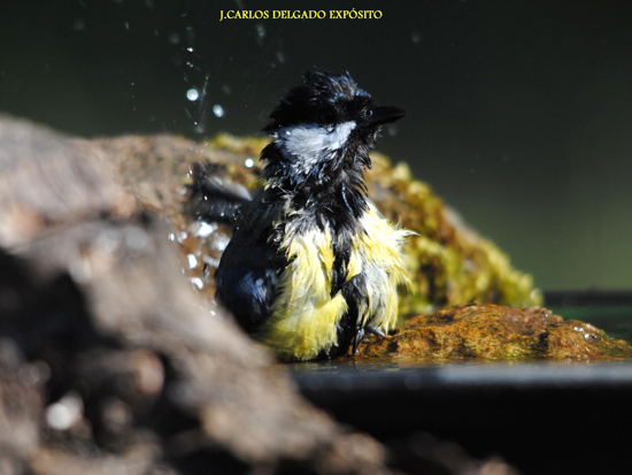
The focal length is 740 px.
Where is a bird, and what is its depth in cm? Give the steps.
Position in the image: (316, 229)
Endpoints: (302, 360), (330, 73)
Apparent span = √((330 − 302)² + (360 − 73)²) = 288 px
Actual span ≈ 10.0 cm
Depth = focal length × actual span ÷ apparent span = 740 × 10.0 ÷ 288 = 25.7 cm
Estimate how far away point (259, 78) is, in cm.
35.0
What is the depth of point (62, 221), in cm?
17.6
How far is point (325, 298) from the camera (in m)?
0.243
